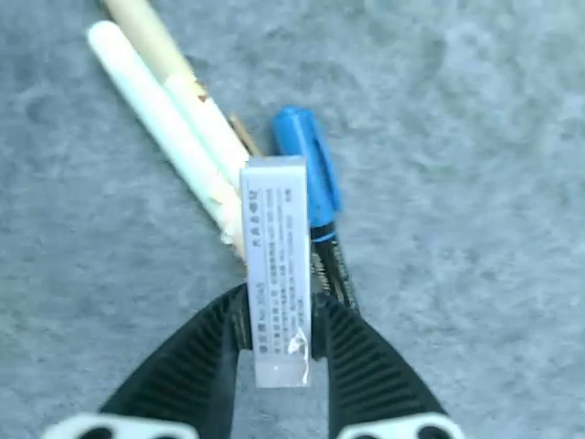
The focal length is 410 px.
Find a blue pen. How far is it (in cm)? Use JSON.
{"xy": [295, 128], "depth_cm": 13.4}
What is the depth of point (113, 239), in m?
0.157
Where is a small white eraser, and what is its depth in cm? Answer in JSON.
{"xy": [272, 182], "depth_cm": 10.1}
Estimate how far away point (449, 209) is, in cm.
15.0
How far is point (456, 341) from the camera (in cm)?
16.7
